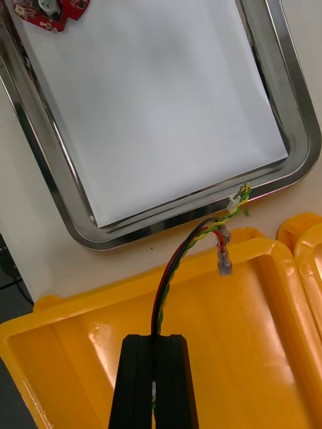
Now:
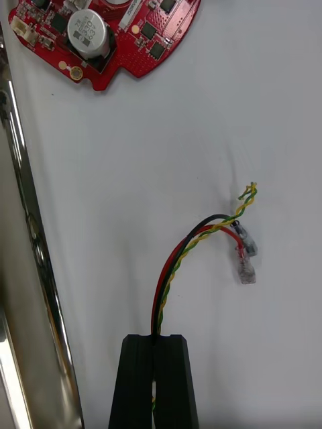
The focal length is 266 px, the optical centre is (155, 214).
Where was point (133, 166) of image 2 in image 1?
[85, 64]
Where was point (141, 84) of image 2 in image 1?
[79, 23]
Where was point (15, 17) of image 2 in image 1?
[16, 5]
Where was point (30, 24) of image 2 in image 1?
[23, 8]
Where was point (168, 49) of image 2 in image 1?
[86, 2]
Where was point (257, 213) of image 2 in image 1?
[148, 68]
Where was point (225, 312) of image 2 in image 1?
[149, 126]
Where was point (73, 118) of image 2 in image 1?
[52, 49]
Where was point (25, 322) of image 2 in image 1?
[51, 152]
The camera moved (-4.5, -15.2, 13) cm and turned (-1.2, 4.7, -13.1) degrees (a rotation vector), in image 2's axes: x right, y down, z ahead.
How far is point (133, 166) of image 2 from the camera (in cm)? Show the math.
In image 1: (85, 64)
Lens distortion: small
Without the rotation = (85, 64) rotated by (1.2, -4.7, 13.1) degrees = (98, 39)
Shift in y = 39 - 166 = -127 px
Pixels from centre = 39 - 214 = -175 px
Depth = (focal length * move down - pixels from centre * move ahead) / shift = (266 * (-15.2) - (-175) * 13) / (-127) = (-4043.2 - (-2275)) / (-127) = -1768.2 / (-127) = 13.9 cm
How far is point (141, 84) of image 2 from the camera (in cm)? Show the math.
In image 1: (79, 23)
Lens distortion: too large to triangulate
Depth by eye: about 12.6 cm
